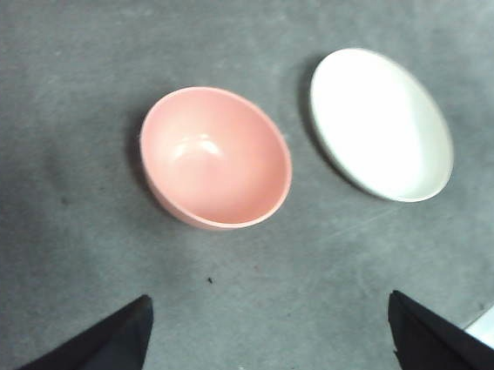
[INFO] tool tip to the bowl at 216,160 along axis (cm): 24.9
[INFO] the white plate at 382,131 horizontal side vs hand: right
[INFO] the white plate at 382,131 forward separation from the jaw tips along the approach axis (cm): 38.2
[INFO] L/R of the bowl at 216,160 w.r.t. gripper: left
